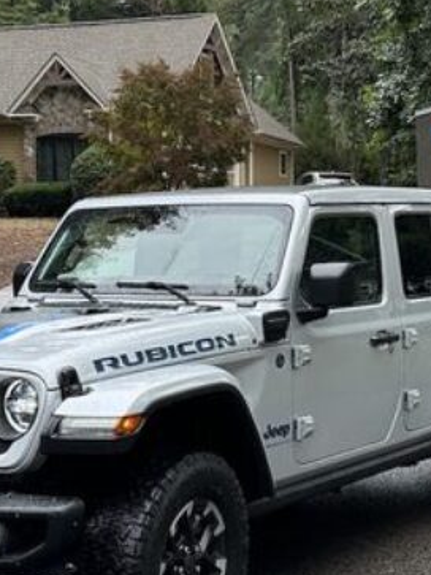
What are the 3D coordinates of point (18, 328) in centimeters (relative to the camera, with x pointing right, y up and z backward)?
(-79, -16, -497)

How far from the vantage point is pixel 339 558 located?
20.8 ft

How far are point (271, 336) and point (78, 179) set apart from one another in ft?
86.5

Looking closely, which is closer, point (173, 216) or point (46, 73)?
point (173, 216)

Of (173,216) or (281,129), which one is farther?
(281,129)

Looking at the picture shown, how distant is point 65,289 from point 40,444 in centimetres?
178

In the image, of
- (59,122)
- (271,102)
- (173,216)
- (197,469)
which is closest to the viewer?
(197,469)

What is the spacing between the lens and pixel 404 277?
6517 millimetres

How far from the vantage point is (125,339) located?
472 cm

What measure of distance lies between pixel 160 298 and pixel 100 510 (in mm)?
1380

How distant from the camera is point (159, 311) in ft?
17.6

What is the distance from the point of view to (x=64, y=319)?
521 centimetres

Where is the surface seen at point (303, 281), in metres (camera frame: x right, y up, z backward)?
(0.40, 0.03, -5.57)

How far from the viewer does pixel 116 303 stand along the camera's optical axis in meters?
5.61

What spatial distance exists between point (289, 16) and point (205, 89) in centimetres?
2828

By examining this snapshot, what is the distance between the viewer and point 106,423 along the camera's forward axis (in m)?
4.23

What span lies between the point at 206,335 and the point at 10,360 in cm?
87

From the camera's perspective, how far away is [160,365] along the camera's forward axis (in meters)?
4.70

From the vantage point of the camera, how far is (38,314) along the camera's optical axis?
5.47 metres

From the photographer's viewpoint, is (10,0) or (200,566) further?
(10,0)

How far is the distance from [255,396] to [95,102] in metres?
31.5

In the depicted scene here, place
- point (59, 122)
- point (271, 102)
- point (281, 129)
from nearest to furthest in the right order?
point (59, 122)
point (281, 129)
point (271, 102)

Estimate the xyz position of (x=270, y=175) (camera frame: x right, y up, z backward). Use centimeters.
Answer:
(194, 398, -4356)
